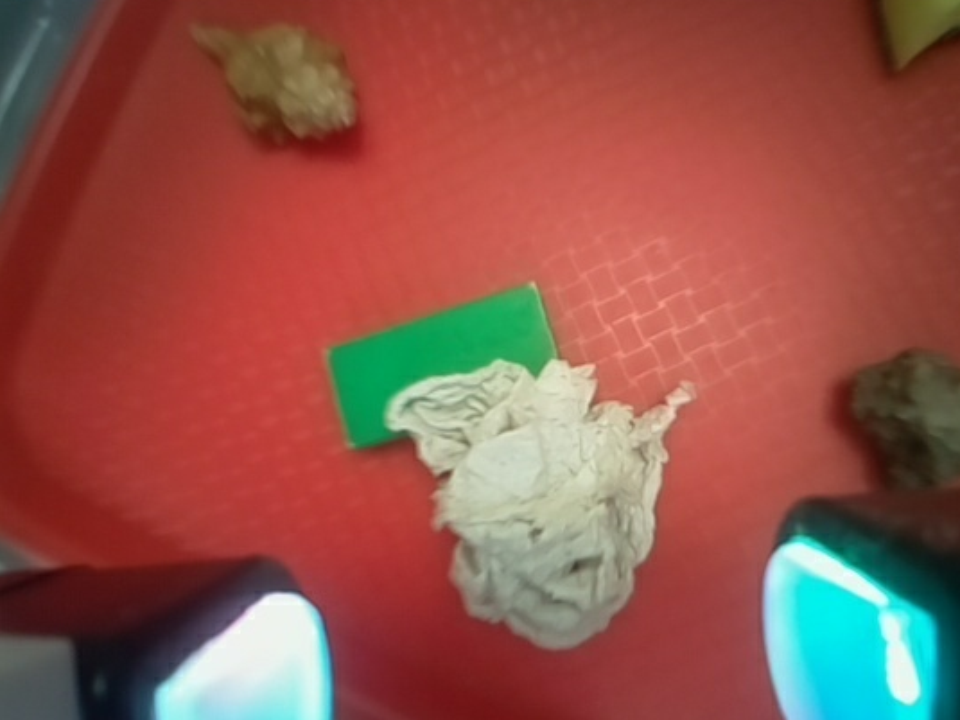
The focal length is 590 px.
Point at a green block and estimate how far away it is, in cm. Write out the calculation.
Pixel: (442, 360)
Opposite edges: (336, 403), (549, 329)
Span in the image = √((549 - 336)² + (403 - 329)²) = 225 px
Actual span ≈ 6.0 cm
Distance = focal length × actual span / span in the image = 590 × 6.0 / 225 = 15.7 cm
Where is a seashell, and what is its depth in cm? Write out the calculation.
Pixel: (280, 78)
Opposite edges: (273, 26), (276, 142)
Span in the image = √((276 - 273)² + (142 - 26)²) = 116 px
Actual span ≈ 3.2 cm
Distance = focal length × actual span / span in the image = 590 × 3.2 / 116 = 16.3 cm
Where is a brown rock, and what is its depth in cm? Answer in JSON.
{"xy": [926, 415], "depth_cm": 13.2}
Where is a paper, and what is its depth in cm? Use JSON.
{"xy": [544, 496], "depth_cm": 13.4}
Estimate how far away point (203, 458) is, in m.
0.173
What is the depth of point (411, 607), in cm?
16.4
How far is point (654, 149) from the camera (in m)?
0.173
